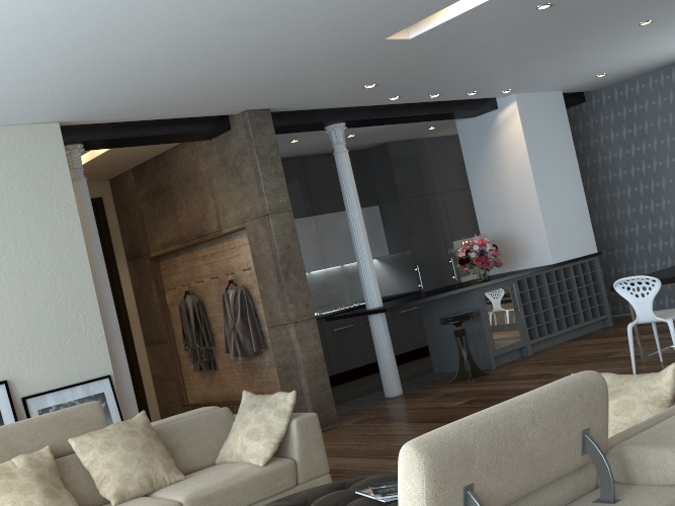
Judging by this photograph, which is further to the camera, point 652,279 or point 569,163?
point 569,163

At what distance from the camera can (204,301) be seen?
939 centimetres

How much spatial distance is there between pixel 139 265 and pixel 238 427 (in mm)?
5089

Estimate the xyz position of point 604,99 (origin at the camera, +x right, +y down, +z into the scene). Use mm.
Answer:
(3487, -2000, 11778)

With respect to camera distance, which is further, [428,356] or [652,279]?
[428,356]

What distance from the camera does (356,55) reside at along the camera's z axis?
6984mm

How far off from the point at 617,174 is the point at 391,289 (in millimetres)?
3429

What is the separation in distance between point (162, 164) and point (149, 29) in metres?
4.25

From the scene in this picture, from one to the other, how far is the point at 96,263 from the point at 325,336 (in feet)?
14.0

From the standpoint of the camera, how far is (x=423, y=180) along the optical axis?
41.6 feet

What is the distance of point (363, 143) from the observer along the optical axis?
12008mm

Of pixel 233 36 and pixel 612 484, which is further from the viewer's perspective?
pixel 233 36

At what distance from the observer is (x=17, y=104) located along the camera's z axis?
6.24 metres

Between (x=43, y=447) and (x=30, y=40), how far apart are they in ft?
7.45

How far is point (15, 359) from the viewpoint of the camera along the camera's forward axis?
6.50 metres

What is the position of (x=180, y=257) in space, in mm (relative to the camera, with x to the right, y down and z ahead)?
(-1685, 50, 9627)

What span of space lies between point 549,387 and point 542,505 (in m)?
0.33

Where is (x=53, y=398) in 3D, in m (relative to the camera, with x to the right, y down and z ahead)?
(-2.10, 1.07, 6.61)

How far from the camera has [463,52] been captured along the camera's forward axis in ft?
25.4

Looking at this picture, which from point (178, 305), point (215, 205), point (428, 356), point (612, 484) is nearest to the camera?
point (612, 484)

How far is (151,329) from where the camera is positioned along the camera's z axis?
400 inches

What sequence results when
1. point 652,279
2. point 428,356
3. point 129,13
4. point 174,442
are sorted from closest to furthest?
point 129,13
point 174,442
point 652,279
point 428,356

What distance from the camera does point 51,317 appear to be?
6.72 meters
